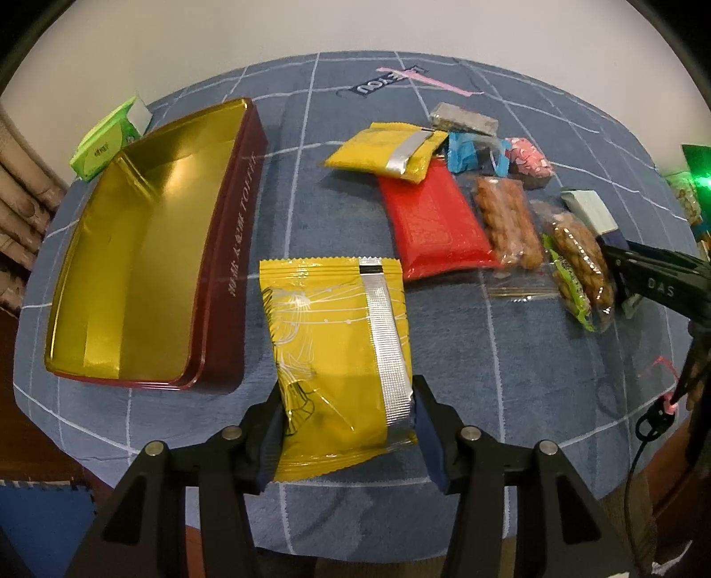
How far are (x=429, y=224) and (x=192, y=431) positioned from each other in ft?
0.638

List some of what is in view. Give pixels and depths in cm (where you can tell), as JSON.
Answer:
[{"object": "red packet", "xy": [430, 226], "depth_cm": 15.7}, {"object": "yellow snack packet", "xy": [337, 338], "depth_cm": 11.0}, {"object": "blue wrapper", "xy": [467, 150], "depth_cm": 17.5}, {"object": "open toffee tin", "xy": [231, 266], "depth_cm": 14.4}, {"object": "green tissue pack", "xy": [106, 142]}]

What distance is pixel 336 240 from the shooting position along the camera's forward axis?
17.2 cm

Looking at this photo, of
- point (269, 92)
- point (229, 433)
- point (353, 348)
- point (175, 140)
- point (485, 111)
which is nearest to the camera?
point (229, 433)

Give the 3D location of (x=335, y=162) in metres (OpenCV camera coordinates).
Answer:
(-0.011, -0.102, 0.174)

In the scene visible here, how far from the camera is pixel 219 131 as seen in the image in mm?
202

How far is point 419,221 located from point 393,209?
0.020m

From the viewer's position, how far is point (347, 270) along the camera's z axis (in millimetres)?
123

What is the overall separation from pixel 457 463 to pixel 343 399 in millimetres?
50

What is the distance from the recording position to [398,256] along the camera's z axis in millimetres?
167

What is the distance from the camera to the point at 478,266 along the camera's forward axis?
5.75 inches

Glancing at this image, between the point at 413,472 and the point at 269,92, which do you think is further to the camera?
the point at 269,92

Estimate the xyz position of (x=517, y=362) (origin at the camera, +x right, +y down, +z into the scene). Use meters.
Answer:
(0.100, 0.033, 0.139)

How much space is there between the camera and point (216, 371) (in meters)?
0.117

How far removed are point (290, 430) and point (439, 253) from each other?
0.120 metres

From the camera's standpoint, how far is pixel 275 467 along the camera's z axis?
0.263 ft

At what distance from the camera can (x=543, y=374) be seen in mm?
135

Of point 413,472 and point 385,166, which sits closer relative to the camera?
point 413,472
